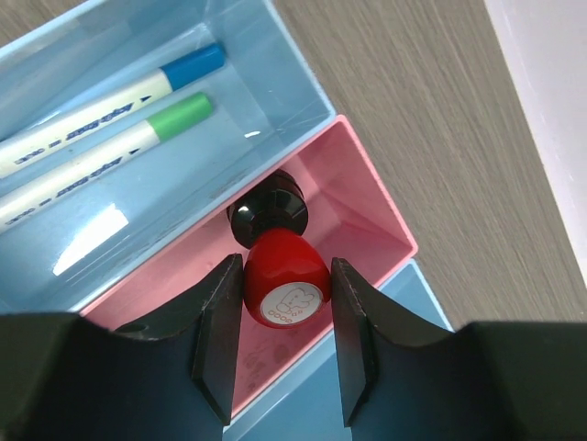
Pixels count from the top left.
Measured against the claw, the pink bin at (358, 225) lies right.
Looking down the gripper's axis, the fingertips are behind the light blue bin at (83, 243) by 2.1 centimetres.
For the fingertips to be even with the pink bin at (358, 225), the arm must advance 4.7 centimetres.
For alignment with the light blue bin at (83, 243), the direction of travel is left.
